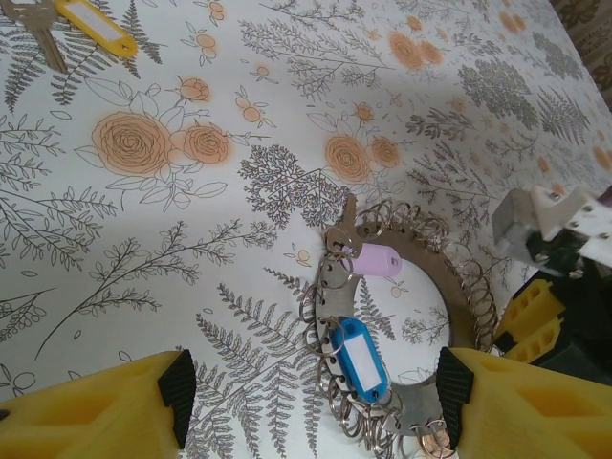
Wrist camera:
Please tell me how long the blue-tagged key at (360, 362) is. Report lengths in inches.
2.0 inches.
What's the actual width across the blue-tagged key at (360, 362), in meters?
0.023 meters.
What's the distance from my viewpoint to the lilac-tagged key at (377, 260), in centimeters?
25.8 centimeters.
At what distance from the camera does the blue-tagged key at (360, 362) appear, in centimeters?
21.3 centimeters.
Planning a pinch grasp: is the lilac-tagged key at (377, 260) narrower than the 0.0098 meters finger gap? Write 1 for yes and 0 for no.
0
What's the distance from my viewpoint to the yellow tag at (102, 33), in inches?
8.5 inches.
